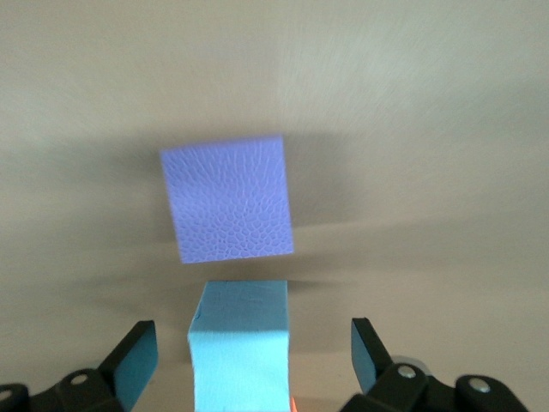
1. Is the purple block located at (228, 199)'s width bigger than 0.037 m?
yes
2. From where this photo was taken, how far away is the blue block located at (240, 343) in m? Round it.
roughly 0.17 m
